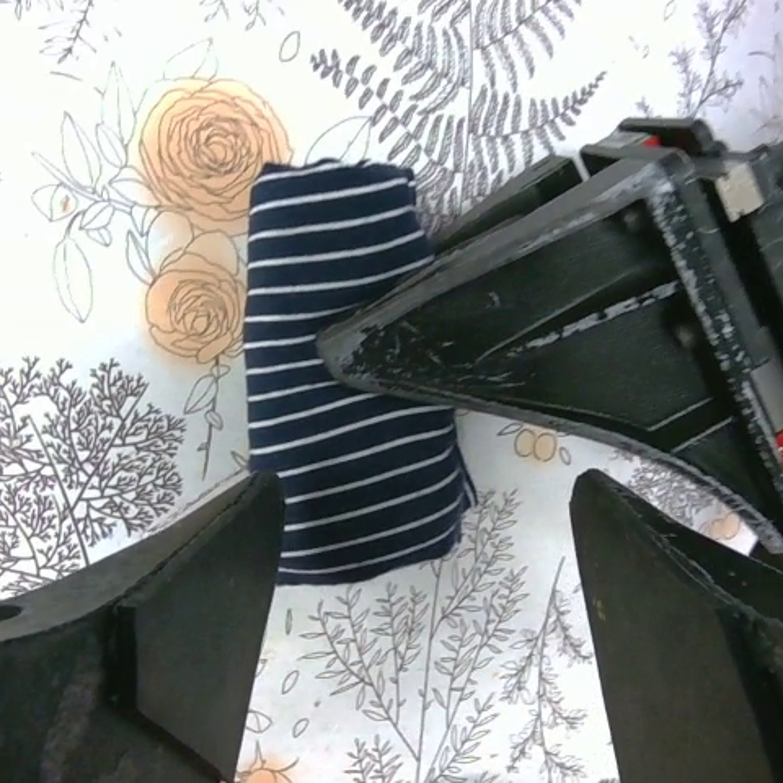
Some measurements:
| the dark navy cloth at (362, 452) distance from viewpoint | 17.9 centimetres |
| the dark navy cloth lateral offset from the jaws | 1.6 centimetres to the left |
